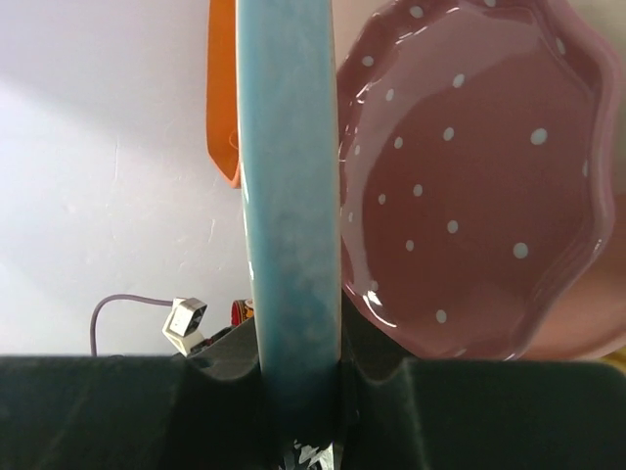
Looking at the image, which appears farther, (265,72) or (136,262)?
(136,262)

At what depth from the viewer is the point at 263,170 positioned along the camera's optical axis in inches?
2.73

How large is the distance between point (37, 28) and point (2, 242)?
387mm

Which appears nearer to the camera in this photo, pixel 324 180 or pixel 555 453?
pixel 555 453

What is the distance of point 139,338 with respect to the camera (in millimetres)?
885

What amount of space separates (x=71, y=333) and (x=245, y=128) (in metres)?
0.947

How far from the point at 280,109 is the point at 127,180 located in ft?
2.529

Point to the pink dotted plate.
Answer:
[460, 175]

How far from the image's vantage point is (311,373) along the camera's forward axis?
8.0cm

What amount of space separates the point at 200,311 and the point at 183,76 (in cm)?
45.3

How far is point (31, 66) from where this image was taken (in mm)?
626

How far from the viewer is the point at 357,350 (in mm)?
81

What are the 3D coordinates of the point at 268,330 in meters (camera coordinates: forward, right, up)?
(0.077, -0.009, -0.018)

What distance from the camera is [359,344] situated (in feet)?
0.278

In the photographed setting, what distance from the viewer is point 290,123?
69 mm

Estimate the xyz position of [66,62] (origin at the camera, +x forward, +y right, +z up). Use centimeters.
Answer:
(63.8, -41.6, 29.8)

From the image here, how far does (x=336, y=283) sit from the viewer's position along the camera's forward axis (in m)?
0.077

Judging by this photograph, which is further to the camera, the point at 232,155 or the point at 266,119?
the point at 232,155
